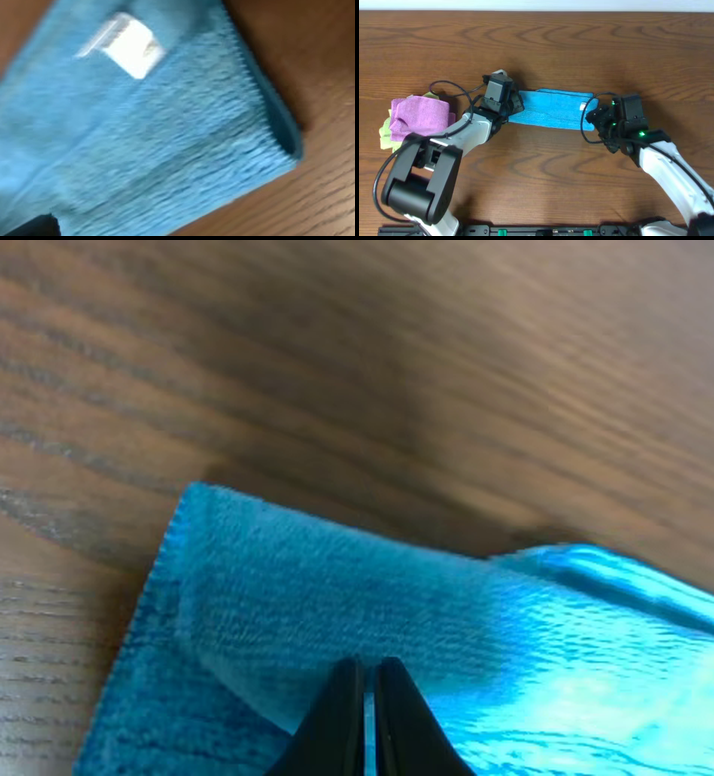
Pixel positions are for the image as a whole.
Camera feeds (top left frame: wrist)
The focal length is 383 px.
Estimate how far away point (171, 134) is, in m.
0.170
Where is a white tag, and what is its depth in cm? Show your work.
Location: (131, 44)
Edges: (99, 29), (148, 73)
Span in pixels = √((148 - 99)² + (73 - 29)²) = 66 px
Actual span ≈ 2.9 cm
Distance = focal length × actual span / span in pixels = 383 × 2.9 / 66 = 16.8 cm
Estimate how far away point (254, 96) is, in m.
0.145
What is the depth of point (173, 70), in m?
0.158
